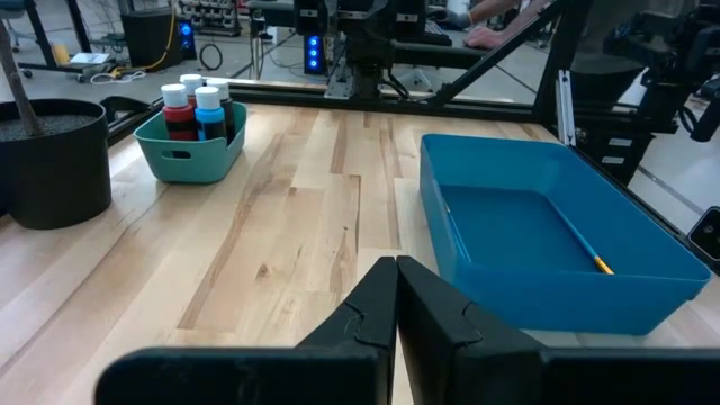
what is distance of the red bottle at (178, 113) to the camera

Approx. 44.2 centimeters.

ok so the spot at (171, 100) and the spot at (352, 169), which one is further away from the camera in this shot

The spot at (352, 169).

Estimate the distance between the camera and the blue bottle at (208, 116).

Approx. 44.0 centimeters.

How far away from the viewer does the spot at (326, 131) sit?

Approx. 62.5 centimeters.

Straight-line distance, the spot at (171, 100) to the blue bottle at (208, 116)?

Approx. 4.7 centimeters.

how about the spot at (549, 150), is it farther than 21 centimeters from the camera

Yes.

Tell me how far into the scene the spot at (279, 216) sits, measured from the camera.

Approx. 39.9 centimeters.

